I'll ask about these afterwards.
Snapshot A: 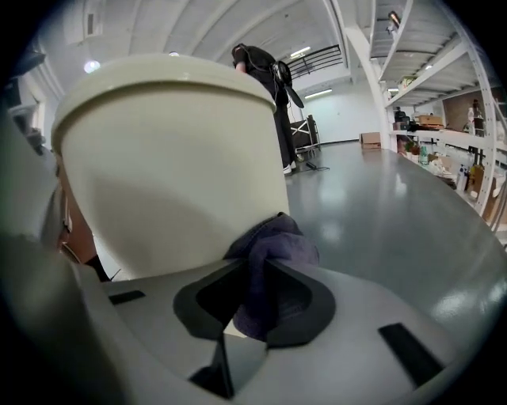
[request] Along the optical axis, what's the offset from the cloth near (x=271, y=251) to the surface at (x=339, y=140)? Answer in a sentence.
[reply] Along the depth axis, the surface at (x=339, y=140) lies beyond the cloth near (x=271, y=251) by 4.04 meters.
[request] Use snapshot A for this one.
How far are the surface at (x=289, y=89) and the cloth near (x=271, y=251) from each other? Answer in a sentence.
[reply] The distance separating the surface at (x=289, y=89) and the cloth near (x=271, y=251) is roughly 1.41 meters.
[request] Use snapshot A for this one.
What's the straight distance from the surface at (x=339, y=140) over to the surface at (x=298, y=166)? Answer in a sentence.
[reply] The actual distance between the surface at (x=339, y=140) and the surface at (x=298, y=166) is close to 4.43 meters.
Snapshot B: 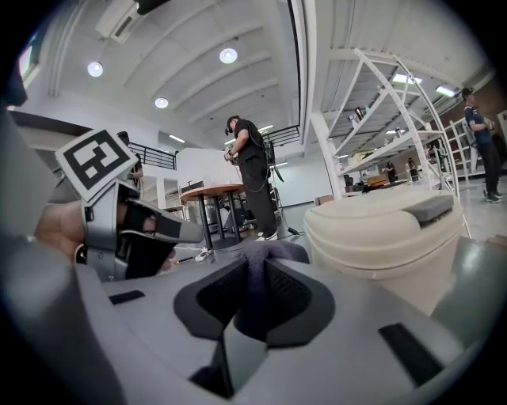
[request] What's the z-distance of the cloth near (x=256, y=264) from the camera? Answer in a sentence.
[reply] In this image, the depth of the cloth near (x=256, y=264) is roughly 0.10 meters.
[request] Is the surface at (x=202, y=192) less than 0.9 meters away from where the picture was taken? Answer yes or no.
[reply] No.
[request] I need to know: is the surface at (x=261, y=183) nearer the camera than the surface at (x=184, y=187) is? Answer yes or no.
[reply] Yes.
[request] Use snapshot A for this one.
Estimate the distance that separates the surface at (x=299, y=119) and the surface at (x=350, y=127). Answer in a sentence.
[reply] The direct distance between the surface at (x=299, y=119) and the surface at (x=350, y=127) works out to 2.88 meters.
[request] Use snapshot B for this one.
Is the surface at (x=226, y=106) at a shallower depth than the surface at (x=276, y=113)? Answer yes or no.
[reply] Yes.
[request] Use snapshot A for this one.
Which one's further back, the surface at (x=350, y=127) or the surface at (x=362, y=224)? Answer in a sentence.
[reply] Of the surface at (x=350, y=127) and the surface at (x=362, y=224), the one with the larger depth is the surface at (x=350, y=127).
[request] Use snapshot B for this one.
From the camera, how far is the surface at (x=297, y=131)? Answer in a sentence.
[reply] The distance from the camera to the surface at (x=297, y=131) is 4.97 meters.
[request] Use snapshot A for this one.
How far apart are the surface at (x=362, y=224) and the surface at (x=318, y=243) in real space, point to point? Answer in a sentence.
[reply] The distance separating the surface at (x=362, y=224) and the surface at (x=318, y=243) is roughly 0.19 meters.
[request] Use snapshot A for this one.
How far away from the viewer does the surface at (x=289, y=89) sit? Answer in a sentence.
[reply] The distance between the lens and the surface at (x=289, y=89) is 0.90 meters.
